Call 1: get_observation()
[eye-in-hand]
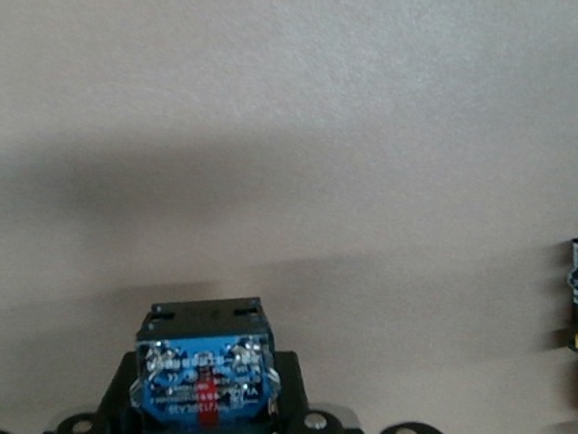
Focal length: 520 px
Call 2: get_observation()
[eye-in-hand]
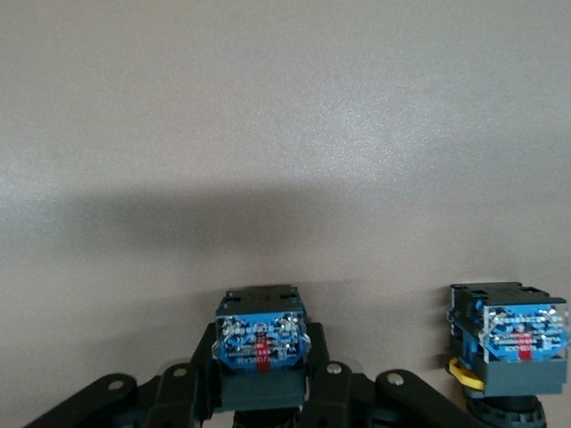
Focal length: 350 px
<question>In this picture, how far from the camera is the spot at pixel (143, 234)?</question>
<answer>15.4 centimeters, roughly.</answer>
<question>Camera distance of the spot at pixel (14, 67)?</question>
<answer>Roughly 14.5 centimeters.</answer>
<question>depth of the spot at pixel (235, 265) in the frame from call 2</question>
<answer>The camera is 15.5 centimeters from the spot at pixel (235, 265) in the frame from call 2.</answer>
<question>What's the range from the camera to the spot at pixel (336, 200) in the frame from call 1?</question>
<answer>Approximately 18.4 centimeters.</answer>
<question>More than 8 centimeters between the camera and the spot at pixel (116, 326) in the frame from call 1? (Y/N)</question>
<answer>Y</answer>
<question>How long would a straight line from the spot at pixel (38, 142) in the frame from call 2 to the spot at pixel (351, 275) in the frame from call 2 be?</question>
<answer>Looks like 15.0 centimeters.</answer>
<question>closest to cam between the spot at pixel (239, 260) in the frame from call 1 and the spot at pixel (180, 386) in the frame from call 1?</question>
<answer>The spot at pixel (180, 386) in the frame from call 1 sits closer.</answer>
